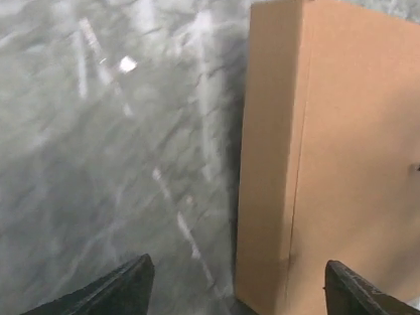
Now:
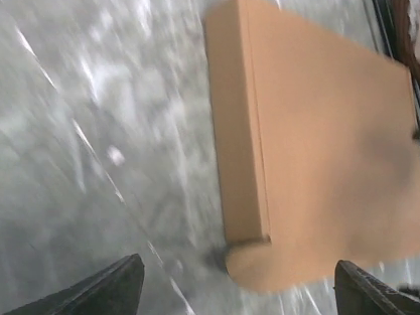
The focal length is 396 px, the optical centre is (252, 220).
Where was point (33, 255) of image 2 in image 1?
[20, 162]
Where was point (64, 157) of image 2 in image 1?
[66, 57]
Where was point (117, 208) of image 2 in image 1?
[122, 126]
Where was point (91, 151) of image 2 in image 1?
[97, 55]
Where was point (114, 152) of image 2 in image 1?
[125, 61]
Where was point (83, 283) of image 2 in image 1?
on the gripper
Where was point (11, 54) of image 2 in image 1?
out of view
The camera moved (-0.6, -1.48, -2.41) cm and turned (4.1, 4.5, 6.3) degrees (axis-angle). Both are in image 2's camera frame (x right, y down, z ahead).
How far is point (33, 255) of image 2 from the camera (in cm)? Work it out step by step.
In image 1: (20, 162)
Lens distortion: small
Without the rotation = (20, 162) rotated by (-4.1, -4.5, -6.3) degrees = (-26, 217)
Disparity in x = -26 - 33 = -59 px
Pixels from centre = -26 - 252 = -278 px
Depth = (focal length * move right - pixels from centre * move ahead) / disparity = (396 * (-0.6) - (-278) * (-2.41)) / (-59) = (-237.6 - 669.98) / (-59) = -907.58 / (-59) = 15.4 cm
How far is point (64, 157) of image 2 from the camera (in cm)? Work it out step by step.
In image 1: (66, 57)
Lens distortion: small
Without the rotation = (66, 57) rotated by (-4.1, -4.5, -6.3) degrees = (16, 106)
Disparity in y = 106 - 157 = -51 px
Pixels from centre = 106 - 220 = -114 px
Depth = (focal length * move down - pixels from centre * move ahead) / disparity = (396 * (-1.48) - (-114) * (-2.41)) / (-51) = (-586.08 - 274.74) / (-51) = -860.82 / (-51) = 16.9 cm
